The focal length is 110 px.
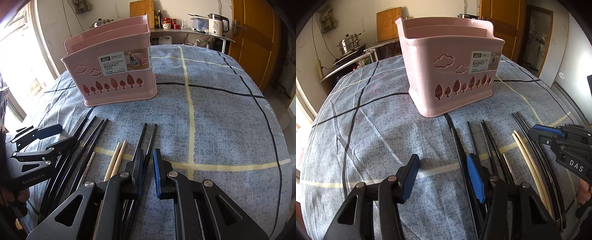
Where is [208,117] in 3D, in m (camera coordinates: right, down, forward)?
(0.088, -0.010, 0.147)

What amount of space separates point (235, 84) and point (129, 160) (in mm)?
265

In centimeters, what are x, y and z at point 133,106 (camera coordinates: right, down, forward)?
(-2.2, -2.7, 17.8)

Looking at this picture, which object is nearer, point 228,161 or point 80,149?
point 228,161

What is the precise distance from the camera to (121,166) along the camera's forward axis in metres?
0.122

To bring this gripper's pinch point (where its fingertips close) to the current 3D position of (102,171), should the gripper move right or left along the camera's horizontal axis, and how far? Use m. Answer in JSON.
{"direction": "left", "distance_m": 0.054}

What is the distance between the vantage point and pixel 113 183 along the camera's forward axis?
6.4cm

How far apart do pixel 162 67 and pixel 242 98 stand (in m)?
0.198

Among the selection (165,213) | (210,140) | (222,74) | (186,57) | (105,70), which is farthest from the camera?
(186,57)

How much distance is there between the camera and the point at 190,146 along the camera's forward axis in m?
0.126

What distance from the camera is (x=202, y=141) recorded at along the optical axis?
12.7cm

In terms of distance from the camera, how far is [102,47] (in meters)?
0.117

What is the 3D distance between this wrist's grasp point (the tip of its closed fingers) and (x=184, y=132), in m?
0.054

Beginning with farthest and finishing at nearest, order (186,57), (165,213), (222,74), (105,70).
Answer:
(186,57)
(222,74)
(105,70)
(165,213)

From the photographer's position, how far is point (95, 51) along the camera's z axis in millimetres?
120

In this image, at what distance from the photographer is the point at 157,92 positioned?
0.196 m

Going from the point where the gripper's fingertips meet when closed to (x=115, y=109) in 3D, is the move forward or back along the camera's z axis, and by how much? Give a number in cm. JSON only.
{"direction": "forward", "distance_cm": 5.0}

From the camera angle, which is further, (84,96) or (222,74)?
(222,74)

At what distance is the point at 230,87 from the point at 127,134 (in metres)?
0.227

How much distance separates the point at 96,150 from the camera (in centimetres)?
13.8

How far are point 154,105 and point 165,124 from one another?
40mm

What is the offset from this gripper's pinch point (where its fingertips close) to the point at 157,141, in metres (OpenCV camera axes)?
(0.011, -0.015, 0.007)

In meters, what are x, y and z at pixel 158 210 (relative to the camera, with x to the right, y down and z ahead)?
(0.011, 0.085, 0.087)

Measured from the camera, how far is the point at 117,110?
17.8 cm

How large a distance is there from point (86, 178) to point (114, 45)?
0.173m

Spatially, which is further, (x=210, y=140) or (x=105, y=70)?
(x=105, y=70)

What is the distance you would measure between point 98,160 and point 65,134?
0.091m
